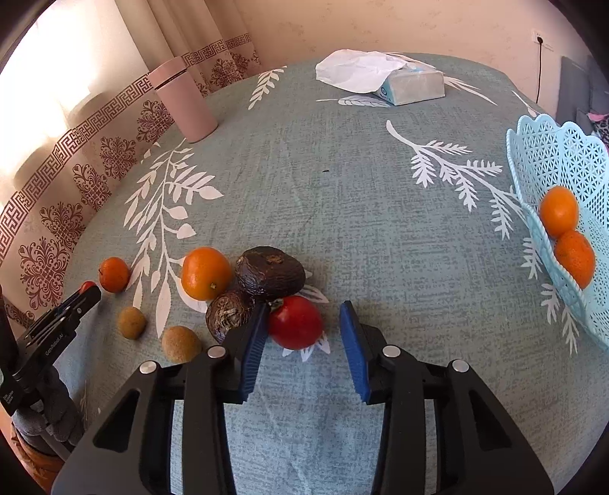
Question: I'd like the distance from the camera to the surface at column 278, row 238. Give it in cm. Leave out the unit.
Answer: 17.3

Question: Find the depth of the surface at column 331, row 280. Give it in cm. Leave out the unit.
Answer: 14.1

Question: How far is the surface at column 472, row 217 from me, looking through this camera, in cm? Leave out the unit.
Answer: 13.3

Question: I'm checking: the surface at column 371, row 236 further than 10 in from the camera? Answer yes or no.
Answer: no

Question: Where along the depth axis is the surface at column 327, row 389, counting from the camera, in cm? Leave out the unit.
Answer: 10.6

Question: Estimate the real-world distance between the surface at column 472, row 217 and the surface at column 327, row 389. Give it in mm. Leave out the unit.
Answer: 146

